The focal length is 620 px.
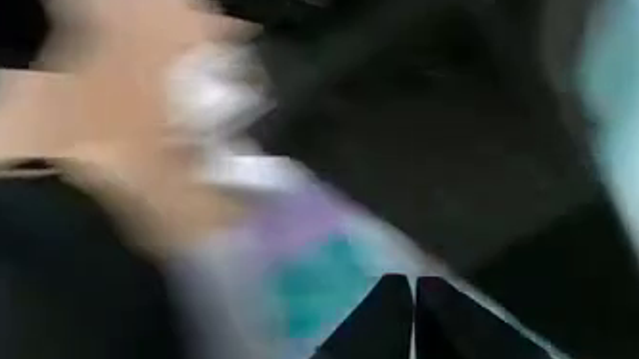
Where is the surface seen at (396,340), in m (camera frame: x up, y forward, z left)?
(-0.020, 0.078, -0.010)

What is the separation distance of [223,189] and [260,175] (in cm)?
2.5

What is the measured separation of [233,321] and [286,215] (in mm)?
56

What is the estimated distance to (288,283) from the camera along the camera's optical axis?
28.7 centimetres

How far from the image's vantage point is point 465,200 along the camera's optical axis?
90mm

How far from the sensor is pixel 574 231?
92 mm

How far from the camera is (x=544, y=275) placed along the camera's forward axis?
9.3 centimetres

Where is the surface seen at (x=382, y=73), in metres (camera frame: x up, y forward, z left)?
(0.014, 0.084, -0.009)

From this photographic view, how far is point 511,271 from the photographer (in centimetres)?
9.2

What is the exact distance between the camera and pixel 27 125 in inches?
18.13

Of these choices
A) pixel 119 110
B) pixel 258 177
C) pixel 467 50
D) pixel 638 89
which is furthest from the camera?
pixel 119 110

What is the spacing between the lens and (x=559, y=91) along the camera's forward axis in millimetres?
87

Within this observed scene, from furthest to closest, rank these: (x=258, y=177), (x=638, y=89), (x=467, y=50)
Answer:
(x=258, y=177), (x=638, y=89), (x=467, y=50)

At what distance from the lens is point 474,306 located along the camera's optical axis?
3.49 inches

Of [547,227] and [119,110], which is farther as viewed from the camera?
[119,110]

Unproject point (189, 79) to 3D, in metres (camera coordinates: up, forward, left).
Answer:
(0.061, 0.389, 0.079)

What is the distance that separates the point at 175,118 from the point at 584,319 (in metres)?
0.327

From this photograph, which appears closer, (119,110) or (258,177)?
(258,177)

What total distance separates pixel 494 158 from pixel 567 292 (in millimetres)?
25

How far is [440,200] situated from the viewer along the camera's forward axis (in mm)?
90

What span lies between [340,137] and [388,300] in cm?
2.5

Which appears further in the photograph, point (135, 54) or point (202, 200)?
point (135, 54)
